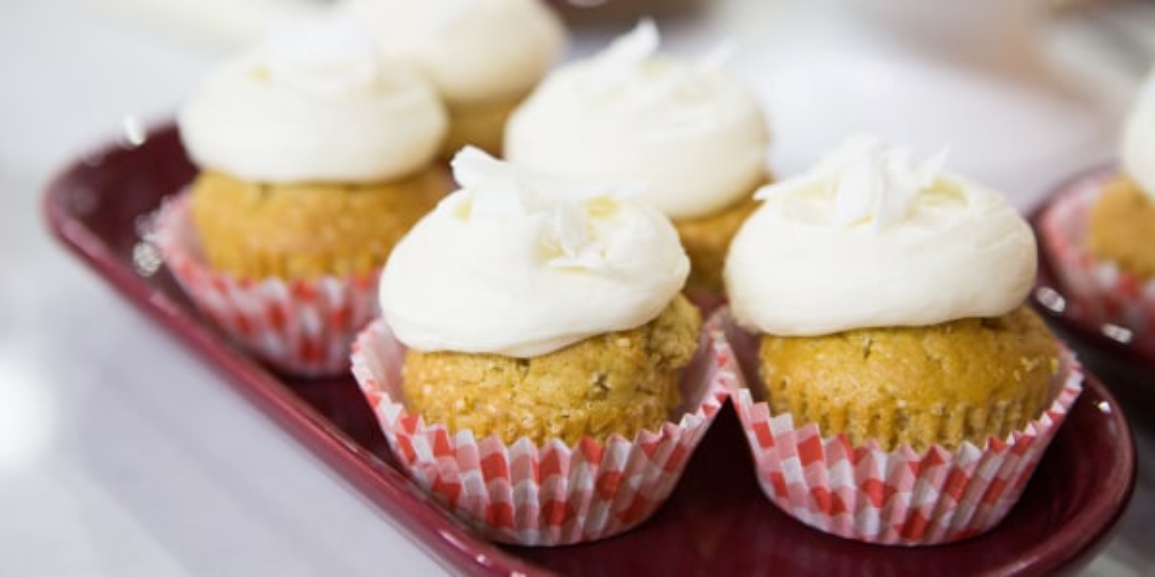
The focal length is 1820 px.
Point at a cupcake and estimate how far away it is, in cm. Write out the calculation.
Location: (890, 349)
Edges: (844, 145), (940, 541)
Span in pixels = √((940 − 844)² + (541 − 145)²) = 407 px
Actual span ≈ 7.4 cm
Distance = focal length × actual span ÷ span in pixels = 1820 × 7.4 ÷ 407 = 33.1 cm
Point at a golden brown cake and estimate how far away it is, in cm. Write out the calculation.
Location: (561, 385)
Edges: (407, 404), (688, 362)
Span in pixels = √((688 − 407)² + (404 − 362)²) = 284 px
Actual span ≈ 5.1 cm
Distance = focal length × actual span ÷ span in pixels = 1820 × 5.1 ÷ 284 = 32.7 cm
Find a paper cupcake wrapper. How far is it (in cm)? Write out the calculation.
Location: (530, 468)
Edges: (387, 437), (680, 476)
Span in pixels = √((680 − 387)² + (476 − 437)²) = 296 px
Actual span ≈ 5.4 cm
Distance = focal length × actual span ÷ span in pixels = 1820 × 5.4 ÷ 296 = 33.2 cm
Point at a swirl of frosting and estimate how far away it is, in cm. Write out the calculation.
Location: (878, 249)
Edges: (728, 256), (1032, 237)
Span in pixels = √((1032 − 728)² + (256 − 237)²) = 305 px
Actual span ≈ 5.5 cm
Distance = focal length × actual span ÷ span in pixels = 1820 × 5.5 ÷ 305 = 32.8 cm
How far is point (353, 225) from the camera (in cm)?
39.2
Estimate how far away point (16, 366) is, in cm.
41.6
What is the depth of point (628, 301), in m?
0.323
